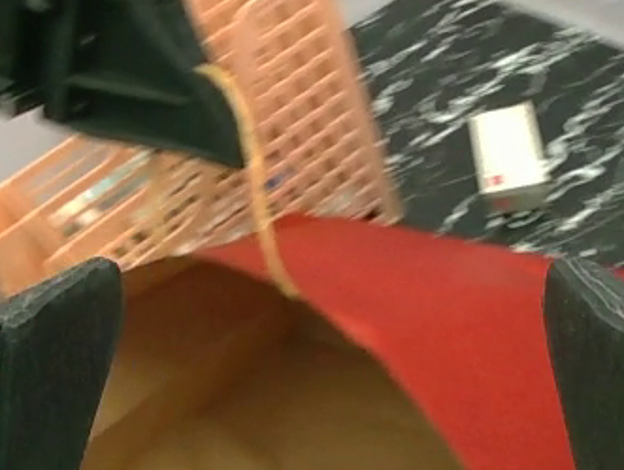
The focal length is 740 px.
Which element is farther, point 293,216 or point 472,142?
point 472,142

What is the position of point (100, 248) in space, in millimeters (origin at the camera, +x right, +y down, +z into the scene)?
(-191, 11, 697)

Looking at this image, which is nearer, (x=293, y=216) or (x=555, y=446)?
(x=555, y=446)

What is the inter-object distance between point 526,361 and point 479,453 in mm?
72

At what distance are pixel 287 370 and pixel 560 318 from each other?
0.477 metres

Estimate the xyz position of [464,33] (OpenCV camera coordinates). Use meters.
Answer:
(0.191, -0.252, 0.902)

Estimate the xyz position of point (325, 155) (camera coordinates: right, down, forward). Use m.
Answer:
(0.012, -0.066, 0.617)

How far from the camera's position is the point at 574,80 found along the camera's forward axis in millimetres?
776

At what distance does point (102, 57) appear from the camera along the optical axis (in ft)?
1.009

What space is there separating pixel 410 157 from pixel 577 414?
0.653 meters

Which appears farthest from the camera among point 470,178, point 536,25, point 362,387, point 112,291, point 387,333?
point 536,25

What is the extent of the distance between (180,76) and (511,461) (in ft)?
0.671

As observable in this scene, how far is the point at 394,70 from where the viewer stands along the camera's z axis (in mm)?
887

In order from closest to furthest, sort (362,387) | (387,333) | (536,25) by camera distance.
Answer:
(387,333)
(362,387)
(536,25)

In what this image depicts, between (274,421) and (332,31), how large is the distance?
0.977ft

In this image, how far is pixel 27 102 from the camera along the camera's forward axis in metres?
0.306

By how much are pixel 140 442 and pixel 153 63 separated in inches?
10.39

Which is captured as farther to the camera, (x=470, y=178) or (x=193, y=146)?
(x=470, y=178)

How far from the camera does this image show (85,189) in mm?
766

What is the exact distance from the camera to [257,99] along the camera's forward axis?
0.547 meters

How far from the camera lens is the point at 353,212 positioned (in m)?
0.672

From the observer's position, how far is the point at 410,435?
54.0 centimetres

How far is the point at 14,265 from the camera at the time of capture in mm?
739
